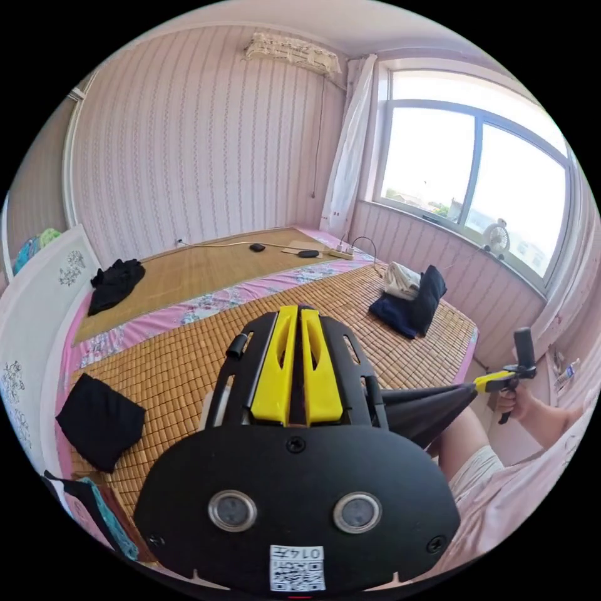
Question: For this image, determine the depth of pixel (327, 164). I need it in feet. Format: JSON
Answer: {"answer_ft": 5.7}

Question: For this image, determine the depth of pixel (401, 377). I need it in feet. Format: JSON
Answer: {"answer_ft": 2.0}

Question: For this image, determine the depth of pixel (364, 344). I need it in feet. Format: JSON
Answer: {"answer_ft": 2.4}

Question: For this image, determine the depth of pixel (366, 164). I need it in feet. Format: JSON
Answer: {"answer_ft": 5.2}

